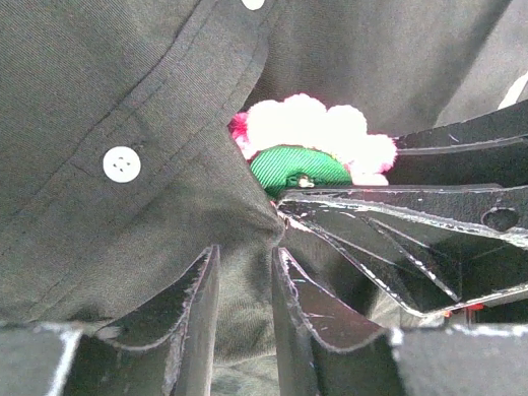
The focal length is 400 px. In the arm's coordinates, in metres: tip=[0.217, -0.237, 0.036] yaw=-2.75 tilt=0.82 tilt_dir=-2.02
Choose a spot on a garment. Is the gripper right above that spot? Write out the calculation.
Garment: at (58, 63)
Where the gripper would land: (216, 239)
Offset right in the picture ≈ -0.049 m
Offset up in the picture ≈ 0.069 m
Picture right, in the arm's axes = (cos(yaw), sin(yaw)) = (cos(-2.75), sin(-2.75)) = (-0.924, -0.382)
Picture up, in the arm's axes = (-sin(yaw), cos(yaw)) = (0.382, -0.924)
Move = offset right × picture right + offset up × picture up = -0.049 × (-0.924, -0.382) + 0.069 × (0.382, -0.924) = (0.072, -0.045) m
Target = tip + move = (0.217, -0.237) + (0.072, -0.045) = (0.289, -0.282) m
Length of the move = √(0.072² + (-0.045)²) = 0.085 m
Lined up (within 0.02 m)? 0.085 ≥ 0.02, so no
